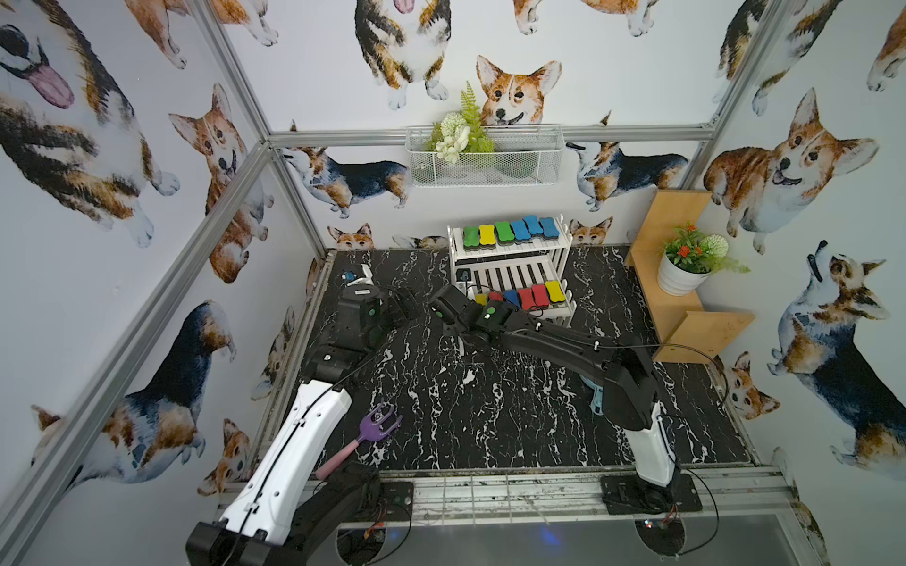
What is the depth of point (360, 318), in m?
0.538
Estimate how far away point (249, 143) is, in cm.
89.9
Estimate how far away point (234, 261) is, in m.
0.813
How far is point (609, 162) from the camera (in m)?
1.044
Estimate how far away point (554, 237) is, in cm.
86.0
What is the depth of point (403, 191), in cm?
109.8
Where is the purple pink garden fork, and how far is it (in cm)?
(371, 429), 85.2 cm
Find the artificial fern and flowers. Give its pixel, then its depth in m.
(456, 135), 0.807 m
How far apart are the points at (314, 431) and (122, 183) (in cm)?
50.2
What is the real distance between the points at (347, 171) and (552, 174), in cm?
59.4
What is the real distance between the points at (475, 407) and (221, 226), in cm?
70.1
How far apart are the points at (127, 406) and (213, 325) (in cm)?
21.3
